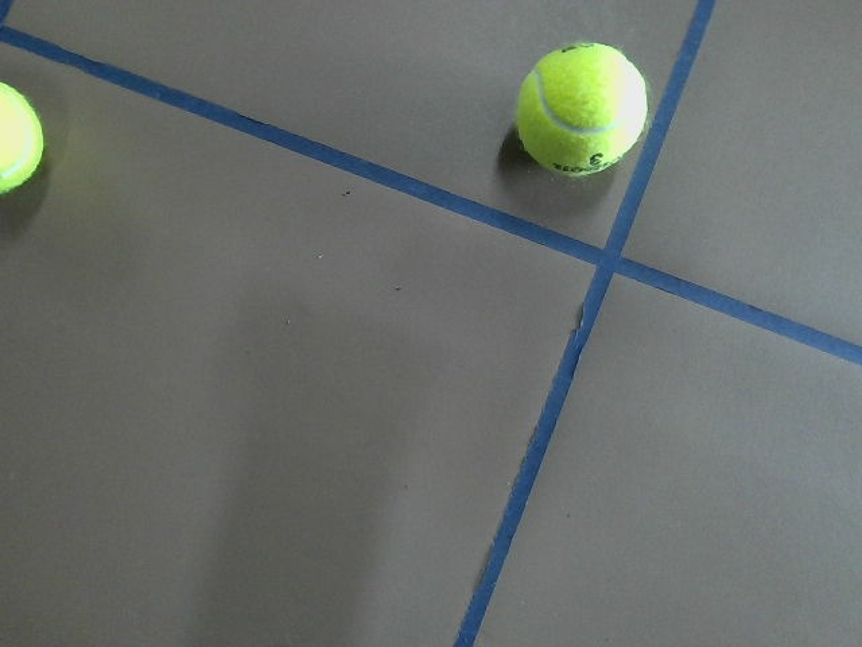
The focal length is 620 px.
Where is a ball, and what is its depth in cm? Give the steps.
Location: (582, 100)
Opposite edges: (536, 64), (624, 153)
Apparent span = √((624 - 536)² + (153 - 64)²) = 125 px
Actual span ≈ 6.5 cm
Distance from the camera = focal length · actual span / apparent span = 620 · 6.5 / 125 = 32.2 cm
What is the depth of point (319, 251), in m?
0.37
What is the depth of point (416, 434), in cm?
36.3
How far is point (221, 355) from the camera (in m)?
0.37
